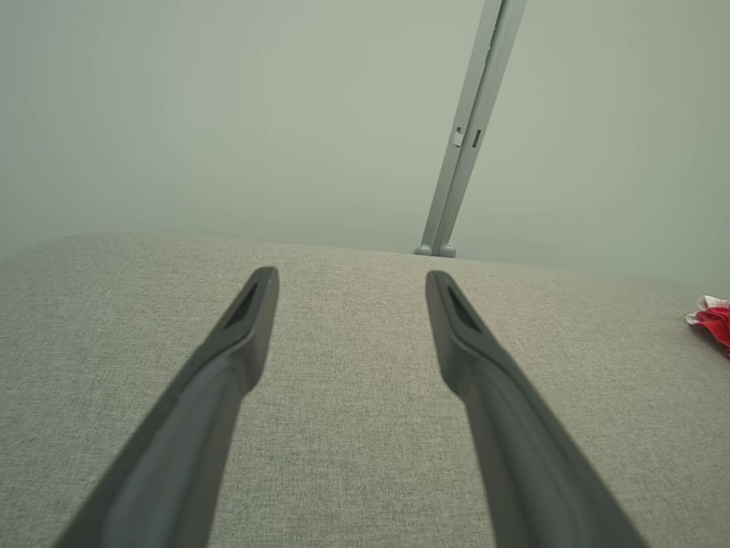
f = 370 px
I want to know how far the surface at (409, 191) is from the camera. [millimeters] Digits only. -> 740
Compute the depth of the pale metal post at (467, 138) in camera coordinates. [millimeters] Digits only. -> 682
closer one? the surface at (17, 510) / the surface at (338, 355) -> surface at (17, 510)
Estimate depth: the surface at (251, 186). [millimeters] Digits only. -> 645
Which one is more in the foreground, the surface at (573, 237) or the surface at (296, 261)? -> surface at (296, 261)
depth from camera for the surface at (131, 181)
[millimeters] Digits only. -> 578
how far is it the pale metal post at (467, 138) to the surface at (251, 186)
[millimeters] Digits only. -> 404
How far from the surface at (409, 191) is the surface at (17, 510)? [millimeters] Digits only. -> 692
